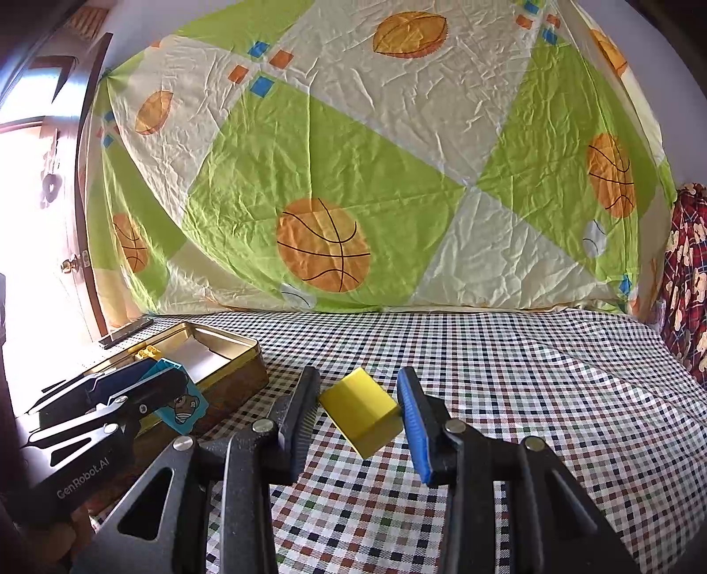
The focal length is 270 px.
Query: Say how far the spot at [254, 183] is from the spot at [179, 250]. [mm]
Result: roughly 253 mm
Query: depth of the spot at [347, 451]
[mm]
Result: Somewhere near 204 mm.
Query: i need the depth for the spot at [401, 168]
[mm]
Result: I'd say 368 mm.
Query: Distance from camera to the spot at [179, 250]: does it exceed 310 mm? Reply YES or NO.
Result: YES
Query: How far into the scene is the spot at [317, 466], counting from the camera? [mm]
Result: I'd estimate 188 mm.
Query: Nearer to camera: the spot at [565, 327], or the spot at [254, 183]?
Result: the spot at [565, 327]
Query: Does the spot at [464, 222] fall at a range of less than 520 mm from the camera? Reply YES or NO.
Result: YES
